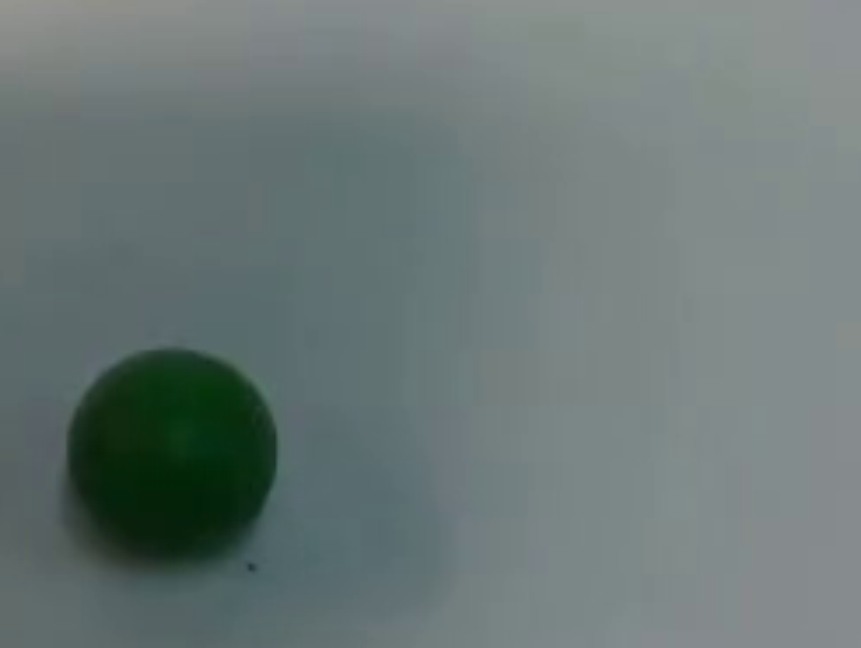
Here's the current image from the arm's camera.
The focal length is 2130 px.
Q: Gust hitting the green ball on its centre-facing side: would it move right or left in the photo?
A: Left
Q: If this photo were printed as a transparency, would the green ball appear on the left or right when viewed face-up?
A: Left
